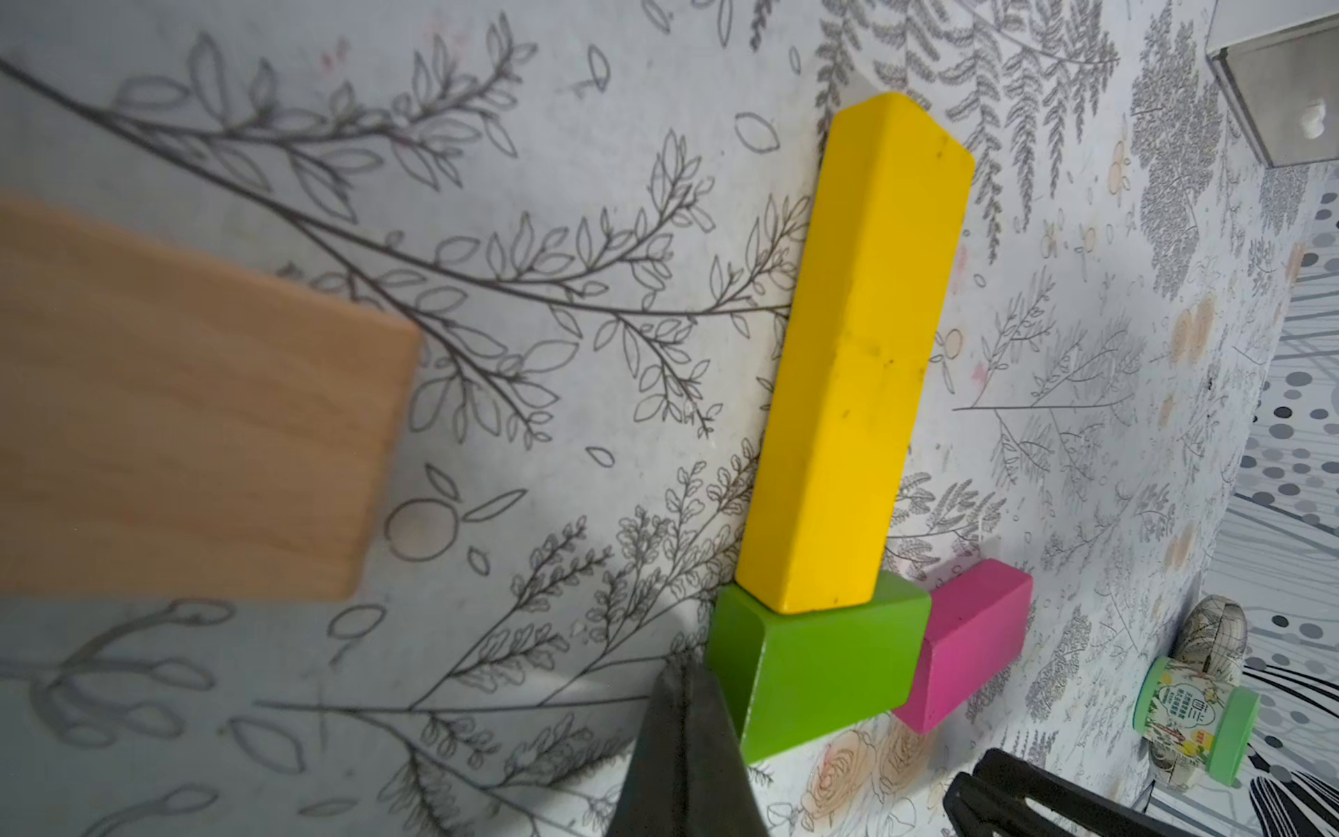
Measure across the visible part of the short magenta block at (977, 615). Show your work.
True size ~ 5.3 cm
Edge pixels: (946, 717), (995, 561)
Apparent size = sqrt((995 - 946)**2 + (717 - 561)**2) = 164 px
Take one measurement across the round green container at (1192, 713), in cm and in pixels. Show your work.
True size ~ 7.0 cm
Edge pixels: (1179, 753), (1212, 676)
Apparent size = sqrt((1212 - 1179)**2 + (753 - 676)**2) = 84 px
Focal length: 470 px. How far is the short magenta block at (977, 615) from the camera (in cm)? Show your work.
Distance from the camera = focal length * true size / apparent size = 470 * 5.3 / 164 = 15.2 cm
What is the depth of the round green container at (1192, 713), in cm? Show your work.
Distance from the camera = focal length * true size / apparent size = 470 * 7.0 / 84 = 39.2 cm
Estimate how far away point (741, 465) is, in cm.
9.6
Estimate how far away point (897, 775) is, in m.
0.165
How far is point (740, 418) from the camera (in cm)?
9.3
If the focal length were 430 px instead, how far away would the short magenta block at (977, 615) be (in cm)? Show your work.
Distance from the camera = focal length * true size / apparent size = 430 * 5.3 / 164 = 13.9 cm
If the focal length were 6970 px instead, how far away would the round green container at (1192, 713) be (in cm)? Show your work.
Distance from the camera = focal length * true size / apparent size = 6970 * 7.0 / 84 = 580.8 cm
